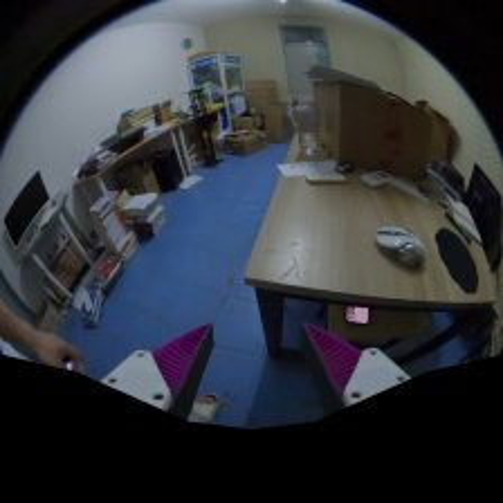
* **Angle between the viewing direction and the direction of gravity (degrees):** 42 degrees
